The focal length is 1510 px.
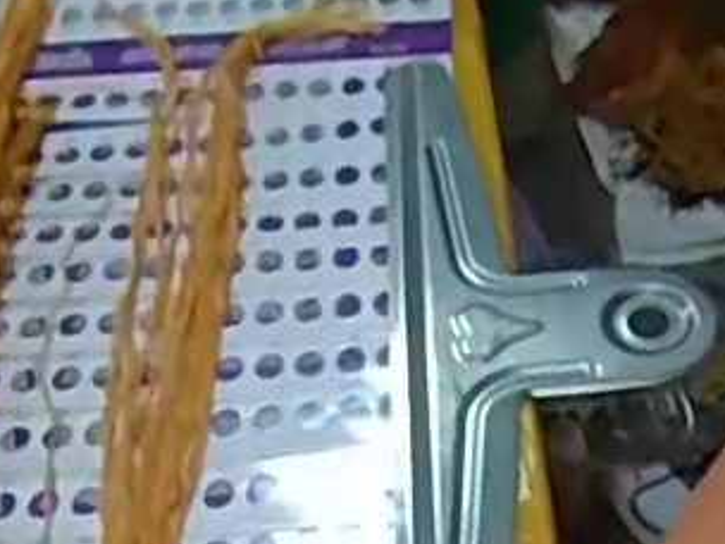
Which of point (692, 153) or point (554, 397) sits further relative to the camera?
point (692, 153)

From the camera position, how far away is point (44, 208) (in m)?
0.564

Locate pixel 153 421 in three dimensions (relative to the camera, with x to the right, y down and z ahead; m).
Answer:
(-0.066, 0.047, 0.486)

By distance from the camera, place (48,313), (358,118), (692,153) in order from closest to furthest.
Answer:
(48,313), (358,118), (692,153)

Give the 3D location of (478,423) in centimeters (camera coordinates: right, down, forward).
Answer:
(3.6, 4.8, 47.4)

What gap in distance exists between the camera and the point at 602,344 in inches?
19.27

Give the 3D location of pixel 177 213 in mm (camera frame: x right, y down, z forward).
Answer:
(-67, -21, 559)

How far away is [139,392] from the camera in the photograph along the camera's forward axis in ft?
1.634

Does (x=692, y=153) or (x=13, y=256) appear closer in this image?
(x=13, y=256)

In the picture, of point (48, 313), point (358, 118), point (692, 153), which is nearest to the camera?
point (48, 313)

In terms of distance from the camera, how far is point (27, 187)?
0.571 meters

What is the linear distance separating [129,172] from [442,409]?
17.0 centimetres

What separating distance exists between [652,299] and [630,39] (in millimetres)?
1072

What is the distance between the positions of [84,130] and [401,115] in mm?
123

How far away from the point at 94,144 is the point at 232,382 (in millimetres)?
139

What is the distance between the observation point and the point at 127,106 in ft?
1.980

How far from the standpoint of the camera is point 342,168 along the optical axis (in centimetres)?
56.6

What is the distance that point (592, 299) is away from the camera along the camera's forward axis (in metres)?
0.500

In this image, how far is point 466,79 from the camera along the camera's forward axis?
0.588m

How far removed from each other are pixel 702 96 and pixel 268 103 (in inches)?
34.80

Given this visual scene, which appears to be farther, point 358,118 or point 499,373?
point 358,118

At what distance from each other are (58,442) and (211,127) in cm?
15.7

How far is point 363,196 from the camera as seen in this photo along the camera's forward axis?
21.73 inches
